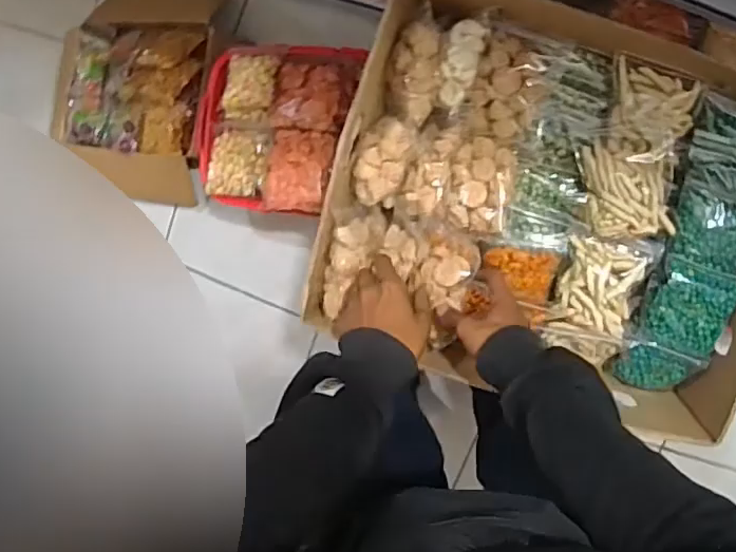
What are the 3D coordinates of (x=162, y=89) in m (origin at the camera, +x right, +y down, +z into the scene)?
(-0.420, -0.372, 1.230)

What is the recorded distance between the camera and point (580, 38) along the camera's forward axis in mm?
636

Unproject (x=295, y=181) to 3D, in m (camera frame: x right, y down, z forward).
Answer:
(-0.126, -0.162, 1.109)

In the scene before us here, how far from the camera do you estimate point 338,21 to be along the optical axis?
1.27 metres

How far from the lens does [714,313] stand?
705 mm

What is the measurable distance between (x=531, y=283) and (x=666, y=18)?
0.52 m

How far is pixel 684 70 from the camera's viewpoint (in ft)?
2.06

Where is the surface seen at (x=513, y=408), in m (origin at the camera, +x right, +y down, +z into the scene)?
(0.126, 0.117, 0.552)

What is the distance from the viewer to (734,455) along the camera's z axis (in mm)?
1419

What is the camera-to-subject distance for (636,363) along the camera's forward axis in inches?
30.40

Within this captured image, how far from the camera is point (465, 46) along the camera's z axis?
0.70 metres

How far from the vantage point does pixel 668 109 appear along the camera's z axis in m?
0.68

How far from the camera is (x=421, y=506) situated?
1.539ft
